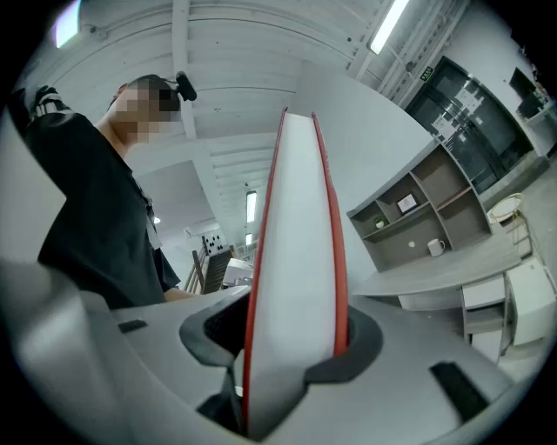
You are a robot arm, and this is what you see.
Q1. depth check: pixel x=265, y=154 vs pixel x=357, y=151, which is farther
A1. pixel x=265, y=154

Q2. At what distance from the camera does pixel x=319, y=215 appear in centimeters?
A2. 9.5

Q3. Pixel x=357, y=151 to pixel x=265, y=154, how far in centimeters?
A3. 160.0

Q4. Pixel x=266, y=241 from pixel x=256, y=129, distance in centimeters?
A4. 197.2

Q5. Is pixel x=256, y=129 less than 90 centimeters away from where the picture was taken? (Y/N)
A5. N

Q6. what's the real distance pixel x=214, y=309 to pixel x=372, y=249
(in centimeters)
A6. 128.8

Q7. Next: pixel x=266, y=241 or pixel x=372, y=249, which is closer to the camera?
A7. pixel x=266, y=241

